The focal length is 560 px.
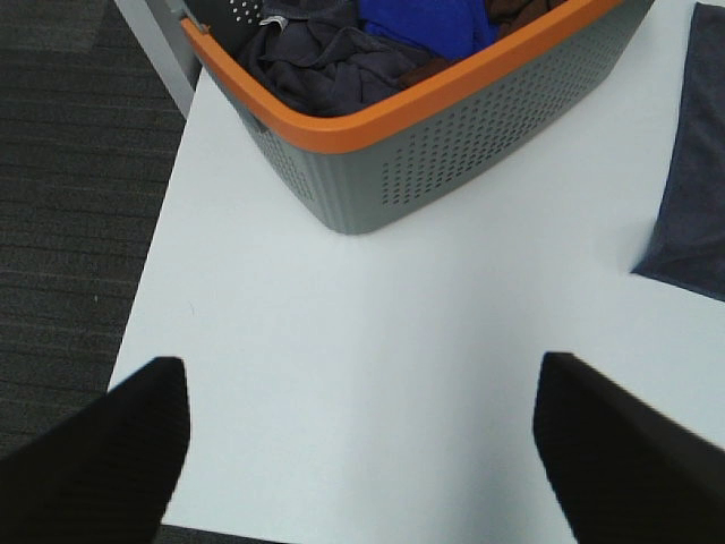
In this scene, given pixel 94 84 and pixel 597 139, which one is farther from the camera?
pixel 94 84

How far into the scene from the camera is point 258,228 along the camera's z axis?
0.512m

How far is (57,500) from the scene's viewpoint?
0.232ft

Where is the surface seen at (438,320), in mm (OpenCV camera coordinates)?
(66, 61, 469)

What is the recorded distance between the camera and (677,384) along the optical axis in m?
0.438

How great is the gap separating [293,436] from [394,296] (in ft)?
0.458

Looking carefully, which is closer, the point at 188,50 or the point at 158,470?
the point at 158,470

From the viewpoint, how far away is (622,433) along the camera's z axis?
8.7cm

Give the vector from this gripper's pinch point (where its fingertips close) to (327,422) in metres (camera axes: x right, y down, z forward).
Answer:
(-0.026, 0.106, 0.321)

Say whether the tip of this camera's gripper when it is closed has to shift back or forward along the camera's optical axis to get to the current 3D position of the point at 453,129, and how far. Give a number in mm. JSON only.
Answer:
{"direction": "forward", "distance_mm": 276}

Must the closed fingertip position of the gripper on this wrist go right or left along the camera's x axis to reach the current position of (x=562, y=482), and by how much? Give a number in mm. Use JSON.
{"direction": "right", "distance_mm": 39}

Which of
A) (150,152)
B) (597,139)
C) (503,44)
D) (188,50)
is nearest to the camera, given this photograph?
(503,44)

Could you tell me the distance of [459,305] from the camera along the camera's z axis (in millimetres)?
472

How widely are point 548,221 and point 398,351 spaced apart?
17.8 cm

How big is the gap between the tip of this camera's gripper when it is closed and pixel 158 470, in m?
0.042

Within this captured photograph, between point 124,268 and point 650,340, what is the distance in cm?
113.8

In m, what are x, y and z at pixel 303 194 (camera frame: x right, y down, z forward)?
(-0.048, -0.044, 0.467)

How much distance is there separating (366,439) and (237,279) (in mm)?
176

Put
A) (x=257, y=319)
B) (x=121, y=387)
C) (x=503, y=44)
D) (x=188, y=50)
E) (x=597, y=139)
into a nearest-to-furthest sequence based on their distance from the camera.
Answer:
(x=121, y=387) → (x=503, y=44) → (x=257, y=319) → (x=597, y=139) → (x=188, y=50)

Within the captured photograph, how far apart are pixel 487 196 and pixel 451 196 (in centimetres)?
3.3

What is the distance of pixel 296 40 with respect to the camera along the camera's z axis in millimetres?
514

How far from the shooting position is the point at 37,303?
1269mm

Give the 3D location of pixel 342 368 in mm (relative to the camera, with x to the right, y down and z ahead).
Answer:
(-15, 99, 457)

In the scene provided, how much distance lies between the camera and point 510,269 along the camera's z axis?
19.01 inches

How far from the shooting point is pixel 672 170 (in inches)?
20.05

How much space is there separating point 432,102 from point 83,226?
122.5cm

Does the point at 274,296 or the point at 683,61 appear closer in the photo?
the point at 274,296
